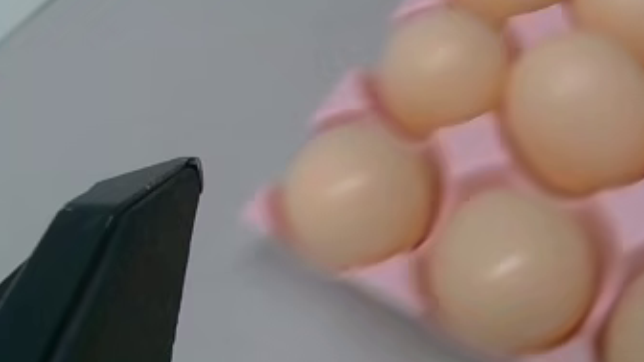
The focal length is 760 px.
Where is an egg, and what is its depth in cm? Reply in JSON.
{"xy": [512, 263], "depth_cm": 15.8}
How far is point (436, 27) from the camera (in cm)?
20.2
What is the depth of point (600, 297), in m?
0.17
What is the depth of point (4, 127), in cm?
26.2
